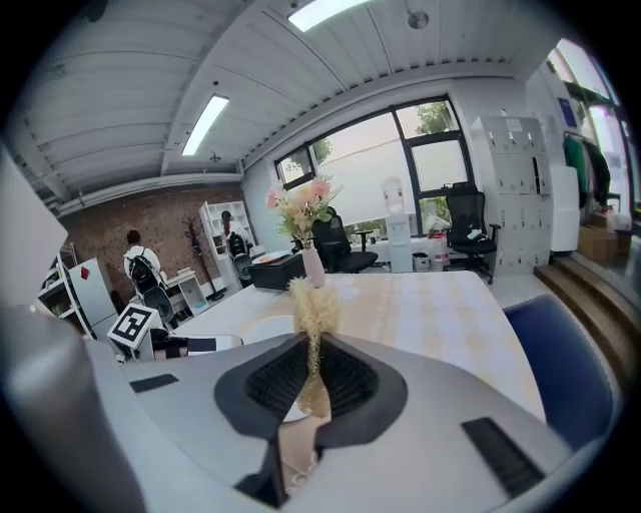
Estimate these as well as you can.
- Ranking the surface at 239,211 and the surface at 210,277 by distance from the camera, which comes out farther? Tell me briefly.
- It would be the surface at 239,211.
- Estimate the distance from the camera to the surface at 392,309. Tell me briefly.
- Maybe 0.9 ft.
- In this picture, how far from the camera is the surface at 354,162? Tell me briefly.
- Around 7.4 ft.
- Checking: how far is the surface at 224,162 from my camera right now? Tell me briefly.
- Close to 8.9 ft.
